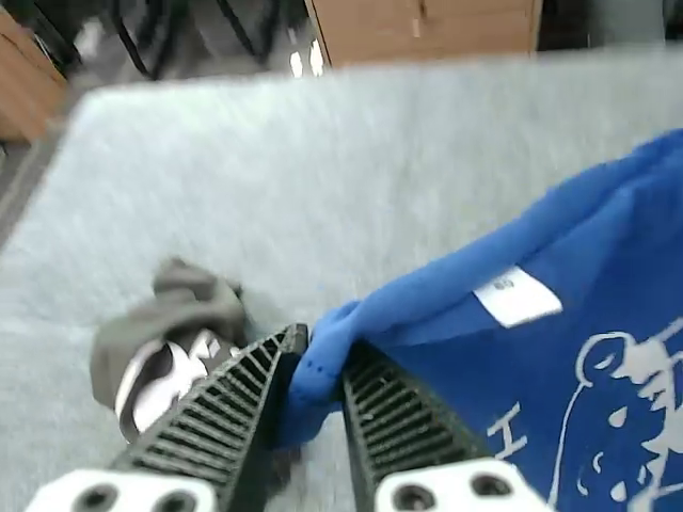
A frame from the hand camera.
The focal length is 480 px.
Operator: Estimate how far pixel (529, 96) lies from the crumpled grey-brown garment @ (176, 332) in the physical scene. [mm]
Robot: 380 millimeters
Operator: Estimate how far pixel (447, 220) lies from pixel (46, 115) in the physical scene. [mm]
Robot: 1951 millimeters
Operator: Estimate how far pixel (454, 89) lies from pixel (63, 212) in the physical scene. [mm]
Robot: 430 millimeters
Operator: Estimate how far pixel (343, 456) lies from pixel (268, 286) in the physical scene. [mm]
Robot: 151 millimeters
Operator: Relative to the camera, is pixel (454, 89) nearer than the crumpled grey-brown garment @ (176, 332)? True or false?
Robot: false
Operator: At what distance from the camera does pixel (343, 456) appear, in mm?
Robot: It's about 330 millimeters away.
